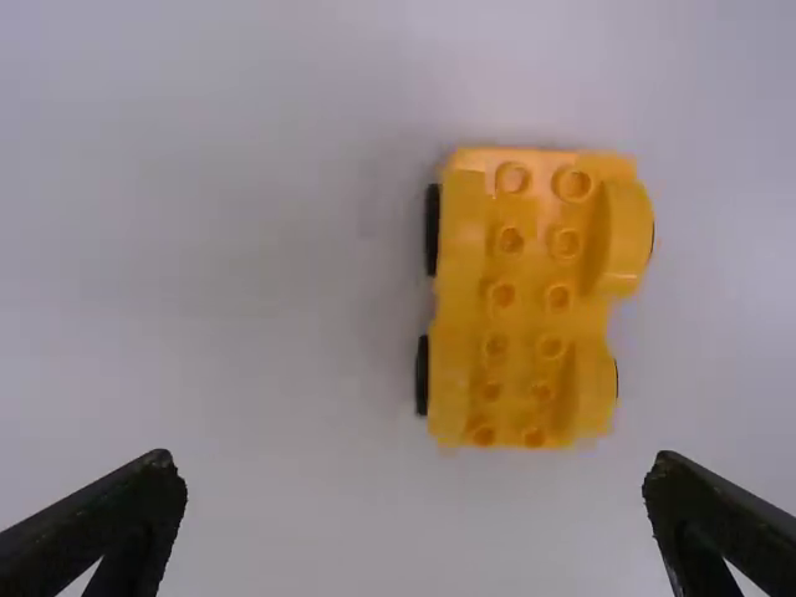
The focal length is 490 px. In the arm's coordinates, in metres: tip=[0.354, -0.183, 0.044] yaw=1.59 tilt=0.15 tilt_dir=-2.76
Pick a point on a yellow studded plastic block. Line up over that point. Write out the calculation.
Yellow studded plastic block: pixel (549, 230)
Going straight down, the gripper lands at: (419, 367)
Gap right in the picture ≈ 0.034 m
Gap up in the picture ≈ 0.040 m
Picture right, in the arm's axes = (cos(yaw), sin(yaw)) = (cos(1.59), sin(1.59)) = (-0.019, 1.000)
Picture up, in the arm's axes = (-sin(yaw), cos(yaw)) = (-1.000, -0.019)
Move = gap right × picture right + gap up × picture up = 0.034 × (-0.019, 1.000) + 0.040 × (-1.000, -0.019) = (-0.041, 0.033) m
Target = tip + move = (0.354, -0.183) + (-0.041, 0.033) = (0.313, -0.150) m
Length of the move = √((-0.041)² + 0.033²) = 0.053 m
Lined up before the move (within 0.02 m)? 0.053 ≥ 0.02, so no
